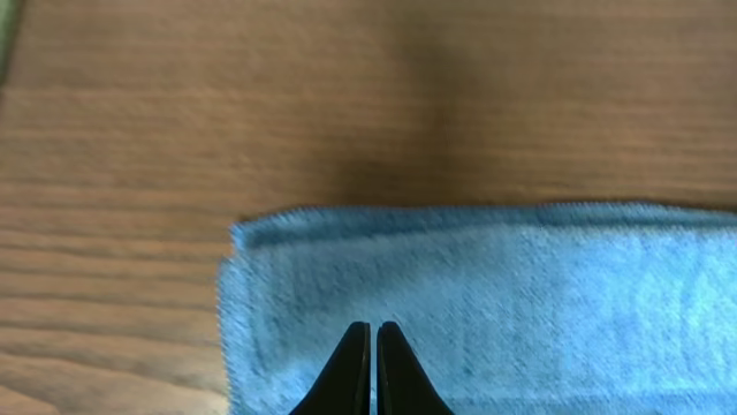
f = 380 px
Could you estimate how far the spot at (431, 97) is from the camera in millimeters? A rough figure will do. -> 180 mm
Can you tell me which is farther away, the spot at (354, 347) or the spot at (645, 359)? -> The spot at (645, 359)
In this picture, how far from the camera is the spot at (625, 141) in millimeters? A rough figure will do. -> 182 mm
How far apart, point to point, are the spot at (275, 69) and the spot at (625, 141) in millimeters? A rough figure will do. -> 173 mm
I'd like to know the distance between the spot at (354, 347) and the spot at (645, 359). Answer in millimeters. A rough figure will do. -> 159 mm
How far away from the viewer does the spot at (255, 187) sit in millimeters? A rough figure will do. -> 169 mm
